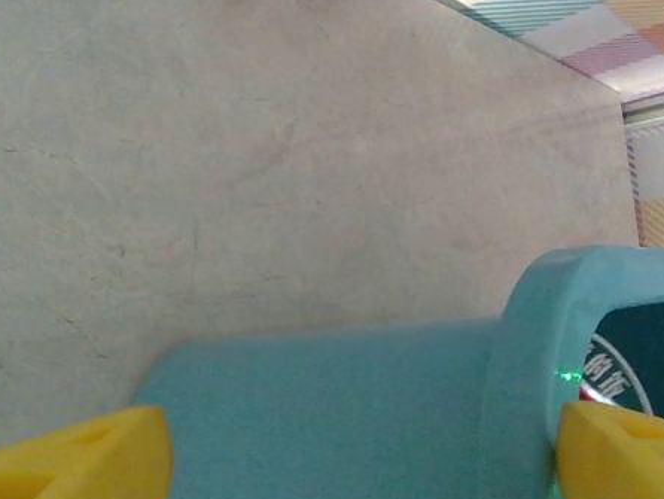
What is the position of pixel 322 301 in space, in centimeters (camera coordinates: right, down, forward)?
(-0.5, 2.7, 31.5)

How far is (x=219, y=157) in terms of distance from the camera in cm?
27.6

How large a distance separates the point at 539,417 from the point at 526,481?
0.41 inches

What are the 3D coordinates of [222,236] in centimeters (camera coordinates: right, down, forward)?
(-5.0, -0.7, 27.4)

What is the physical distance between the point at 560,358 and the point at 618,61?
608mm

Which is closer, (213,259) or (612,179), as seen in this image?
(213,259)

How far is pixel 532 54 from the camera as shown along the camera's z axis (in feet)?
1.77

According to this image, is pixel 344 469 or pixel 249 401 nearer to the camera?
pixel 344 469

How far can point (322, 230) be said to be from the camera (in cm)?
32.0

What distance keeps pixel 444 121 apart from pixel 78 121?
265mm

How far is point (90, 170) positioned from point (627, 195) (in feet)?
2.15

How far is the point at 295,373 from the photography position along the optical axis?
18.3cm

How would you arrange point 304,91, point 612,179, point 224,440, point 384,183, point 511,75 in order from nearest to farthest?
point 224,440
point 304,91
point 384,183
point 511,75
point 612,179

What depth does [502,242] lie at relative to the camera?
1.517 feet

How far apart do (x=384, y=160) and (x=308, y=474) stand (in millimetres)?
242

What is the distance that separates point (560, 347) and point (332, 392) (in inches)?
3.08

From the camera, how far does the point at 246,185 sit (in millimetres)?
286

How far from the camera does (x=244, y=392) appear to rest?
0.633ft

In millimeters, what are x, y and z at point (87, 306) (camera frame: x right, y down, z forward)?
(-93, 21, 227)

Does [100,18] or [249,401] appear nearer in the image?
[249,401]

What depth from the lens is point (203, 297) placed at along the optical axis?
264mm

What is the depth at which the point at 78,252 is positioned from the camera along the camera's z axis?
0.743ft

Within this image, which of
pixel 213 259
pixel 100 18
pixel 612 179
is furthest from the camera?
pixel 612 179
